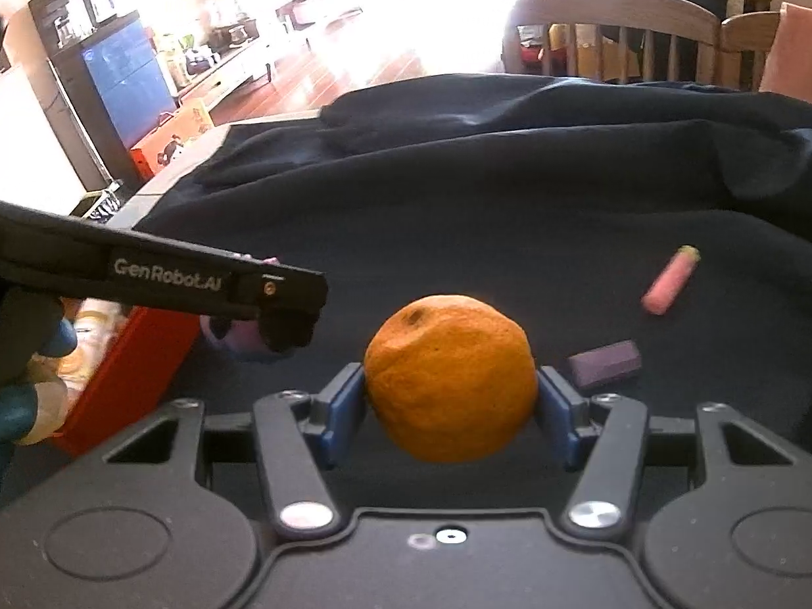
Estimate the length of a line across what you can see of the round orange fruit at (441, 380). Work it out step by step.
Real size ≈ 4.1 cm
Edge pixels: (372, 402), (530, 353)
Size in pixels = √((530 − 372)² + (402 − 353)²) = 165 px
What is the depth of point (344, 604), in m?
0.04
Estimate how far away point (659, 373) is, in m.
0.27
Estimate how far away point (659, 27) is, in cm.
80.6
